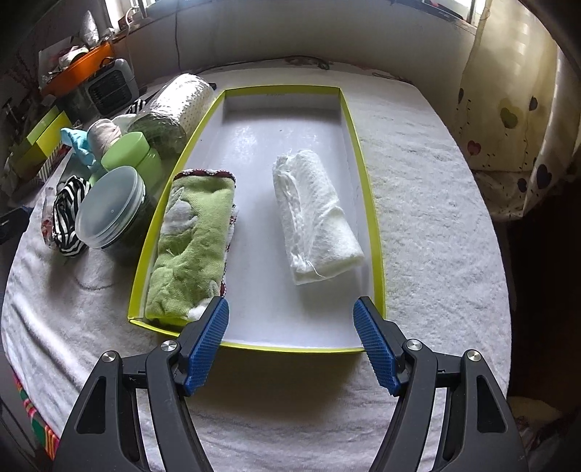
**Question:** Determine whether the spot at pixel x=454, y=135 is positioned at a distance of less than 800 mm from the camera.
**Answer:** Yes.

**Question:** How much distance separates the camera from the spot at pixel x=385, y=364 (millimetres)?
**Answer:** Roughly 70 mm.

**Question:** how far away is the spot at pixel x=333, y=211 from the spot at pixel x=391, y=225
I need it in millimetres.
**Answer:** Roughly 60 mm.

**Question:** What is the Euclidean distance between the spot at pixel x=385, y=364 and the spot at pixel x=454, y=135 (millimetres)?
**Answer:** Roughly 573 mm.

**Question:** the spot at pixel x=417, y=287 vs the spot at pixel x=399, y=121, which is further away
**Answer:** The spot at pixel x=399, y=121.

